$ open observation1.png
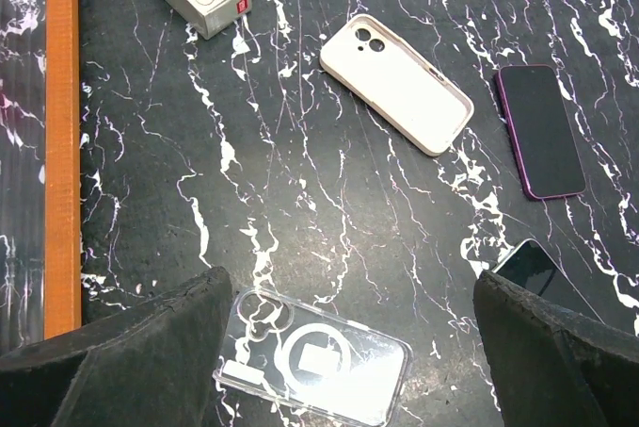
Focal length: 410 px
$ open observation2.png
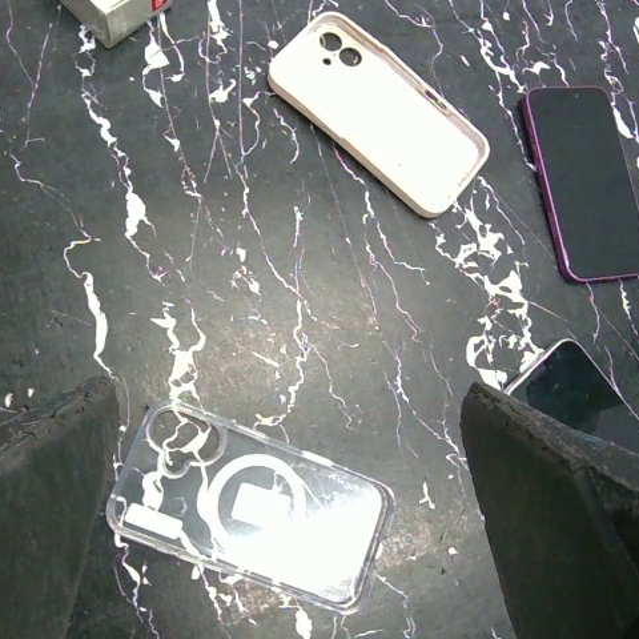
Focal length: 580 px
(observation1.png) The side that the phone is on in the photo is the right.
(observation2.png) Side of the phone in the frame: right.
